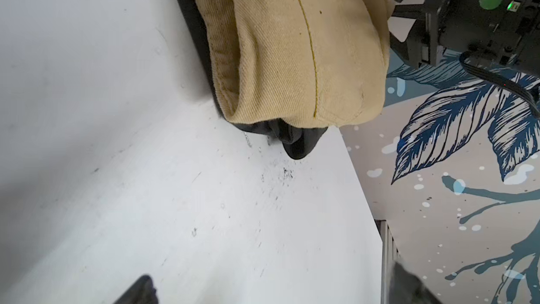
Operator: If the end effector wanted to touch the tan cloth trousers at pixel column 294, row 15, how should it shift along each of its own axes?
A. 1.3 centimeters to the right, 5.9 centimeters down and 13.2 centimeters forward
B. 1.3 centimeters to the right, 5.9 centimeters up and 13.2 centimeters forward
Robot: B
